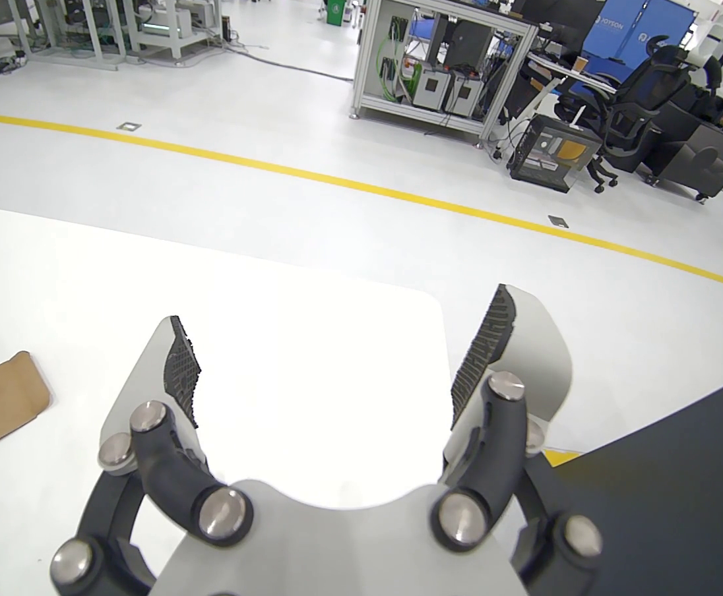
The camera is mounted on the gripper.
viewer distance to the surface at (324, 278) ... 0.46 metres.
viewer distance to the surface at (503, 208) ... 2.14 metres.
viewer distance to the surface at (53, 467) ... 0.24 metres.
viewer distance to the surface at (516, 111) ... 2.51 metres.
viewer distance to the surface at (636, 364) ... 1.43 metres.
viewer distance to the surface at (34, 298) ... 0.34 metres.
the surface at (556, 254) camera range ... 1.89 metres.
